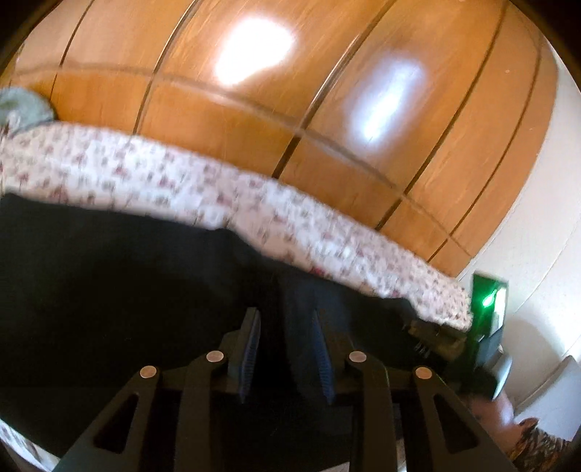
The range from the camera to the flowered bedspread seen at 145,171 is 31.4 centimetres.
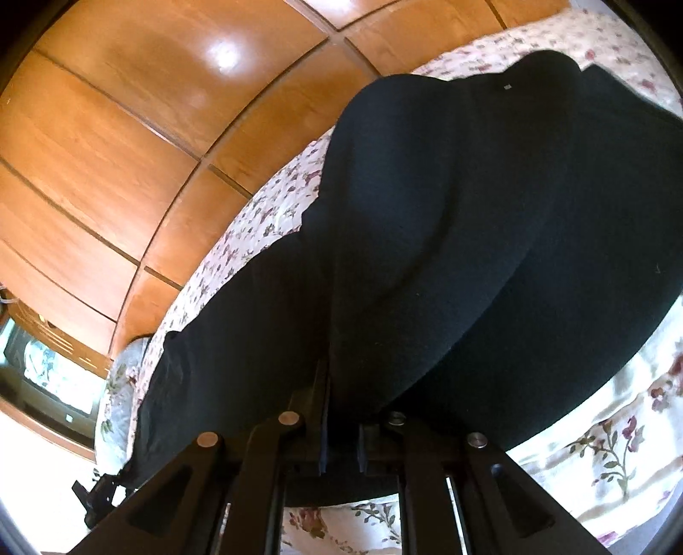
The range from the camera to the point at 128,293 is 69.7 centimetres.
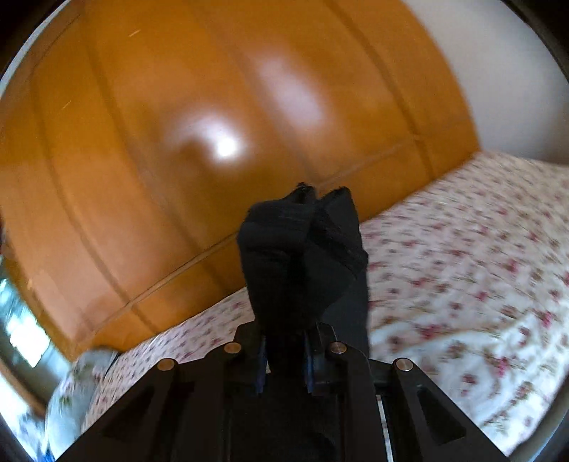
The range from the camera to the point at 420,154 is 58.0 centimetres.
